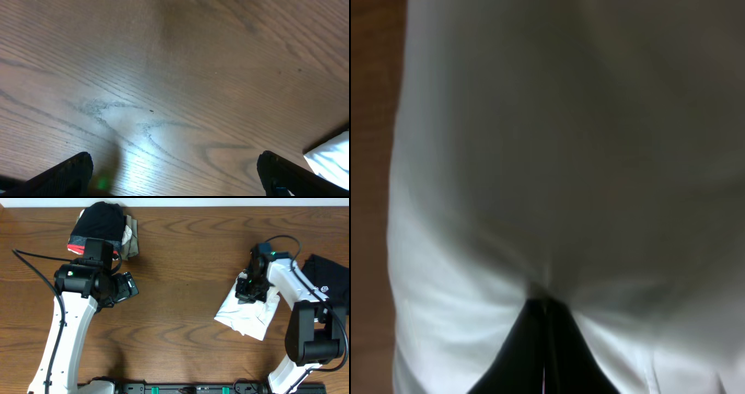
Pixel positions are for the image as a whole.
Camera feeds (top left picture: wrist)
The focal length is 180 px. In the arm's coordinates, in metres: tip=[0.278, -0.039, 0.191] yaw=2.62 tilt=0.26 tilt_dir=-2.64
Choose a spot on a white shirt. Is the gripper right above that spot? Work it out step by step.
White shirt: at (333, 158)
Spot straight below the gripper: (158, 90)
Gap right in the picture: about 0.339 m
Gap up in the picture: about -0.134 m
Picture right, in the arm's axes = (cos(yaw), sin(yaw)) = (cos(2.62), sin(2.62)) = (-0.867, 0.498)
Picture up, in the arm's axes = (-sin(yaw), cos(yaw)) = (-0.498, -0.867)
Move = gap right * picture right + gap up * picture up = 0.339 * (-0.867, 0.498) + (-0.134) * (-0.498, -0.867) = (-0.227, 0.285) m
New position = tip + move = (0.278, -0.039) + (-0.227, 0.285) = (0.051, 0.246) m
Distance to move = sqrt((-0.227)^2 + 0.285^2) = 0.364 m
Lined up (within 0.02 m)? 0.364 >= 0.02, so no
